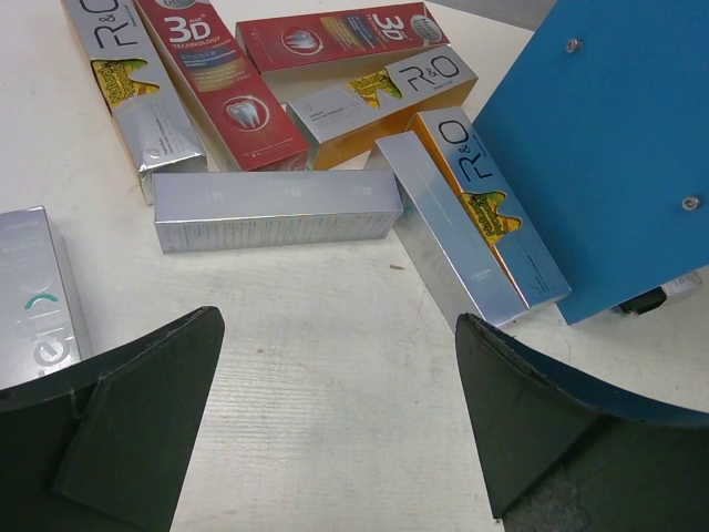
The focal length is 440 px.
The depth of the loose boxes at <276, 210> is 11.4 in.
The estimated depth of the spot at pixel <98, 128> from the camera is 13.0 in.
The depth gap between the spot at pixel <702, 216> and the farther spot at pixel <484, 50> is 9.5 in.
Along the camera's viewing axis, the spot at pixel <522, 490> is 3.6 in out.
